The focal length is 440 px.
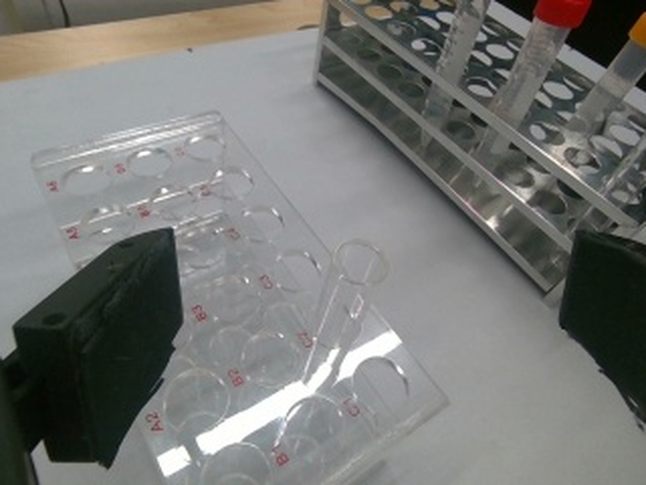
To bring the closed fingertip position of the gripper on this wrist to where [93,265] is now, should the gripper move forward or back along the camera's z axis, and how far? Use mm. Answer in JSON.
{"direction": "back", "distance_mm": 33}

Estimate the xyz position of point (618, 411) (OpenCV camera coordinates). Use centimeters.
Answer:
(14.7, 8.4, 21.6)

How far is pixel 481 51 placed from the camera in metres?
0.28

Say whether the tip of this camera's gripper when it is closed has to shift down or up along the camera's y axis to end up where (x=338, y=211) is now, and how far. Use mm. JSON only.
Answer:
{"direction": "up", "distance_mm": 21}

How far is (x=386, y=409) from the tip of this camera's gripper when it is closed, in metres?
0.05

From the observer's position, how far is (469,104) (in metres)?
0.24

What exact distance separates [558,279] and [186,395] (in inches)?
8.25

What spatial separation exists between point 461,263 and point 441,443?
10.7 cm

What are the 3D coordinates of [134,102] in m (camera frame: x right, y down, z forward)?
(-0.133, -0.099, 0.307)

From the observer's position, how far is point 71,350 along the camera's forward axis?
6.1 cm

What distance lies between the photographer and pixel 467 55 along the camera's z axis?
0.25 meters

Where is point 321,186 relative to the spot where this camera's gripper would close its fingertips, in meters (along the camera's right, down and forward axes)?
(-0.011, -0.038, 0.173)

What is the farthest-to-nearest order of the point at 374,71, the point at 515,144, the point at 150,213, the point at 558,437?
the point at 374,71
the point at 515,144
the point at 558,437
the point at 150,213

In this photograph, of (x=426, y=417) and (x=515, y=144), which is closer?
(x=426, y=417)

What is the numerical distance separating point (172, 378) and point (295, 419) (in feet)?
0.12

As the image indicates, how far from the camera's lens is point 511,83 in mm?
224

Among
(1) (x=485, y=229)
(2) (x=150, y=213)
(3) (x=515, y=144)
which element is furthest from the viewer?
(1) (x=485, y=229)

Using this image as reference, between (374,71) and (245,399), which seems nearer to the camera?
(245,399)

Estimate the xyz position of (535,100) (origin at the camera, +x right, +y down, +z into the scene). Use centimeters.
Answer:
(12.3, -8.2, 25.1)

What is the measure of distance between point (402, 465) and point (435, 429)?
2.3 centimetres

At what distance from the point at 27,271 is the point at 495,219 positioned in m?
0.26

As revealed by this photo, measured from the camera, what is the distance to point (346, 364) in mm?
136

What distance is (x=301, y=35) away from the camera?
40.7 cm

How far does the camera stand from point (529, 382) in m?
0.22

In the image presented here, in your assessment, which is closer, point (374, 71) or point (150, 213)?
point (150, 213)

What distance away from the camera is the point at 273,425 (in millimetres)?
122

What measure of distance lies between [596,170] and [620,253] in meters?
0.16
